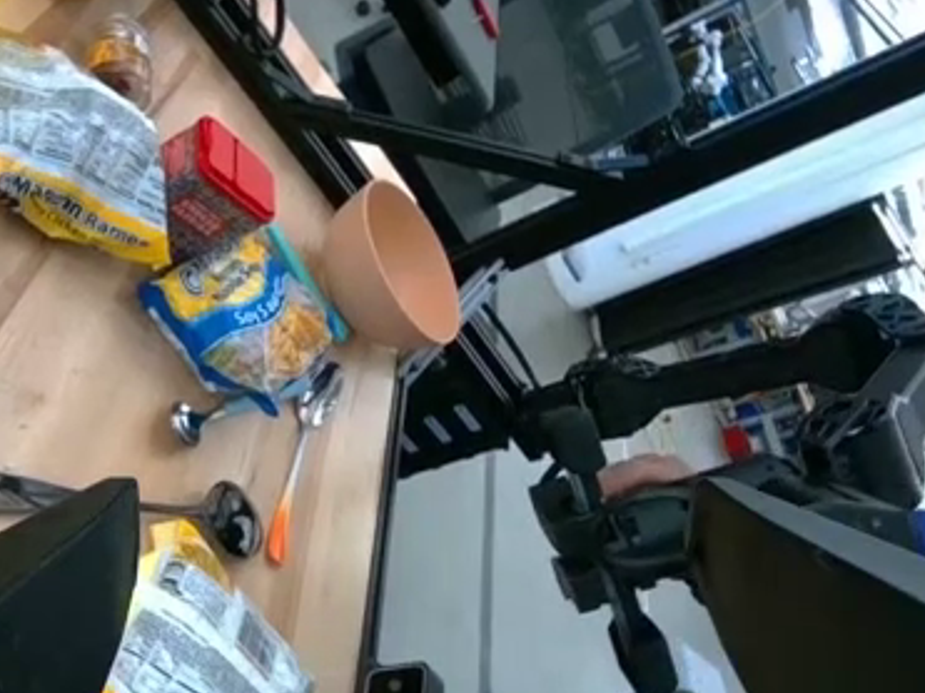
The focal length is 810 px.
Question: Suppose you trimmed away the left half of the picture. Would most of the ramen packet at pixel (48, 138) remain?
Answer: no

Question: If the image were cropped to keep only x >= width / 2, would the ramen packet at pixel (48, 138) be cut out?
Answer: yes

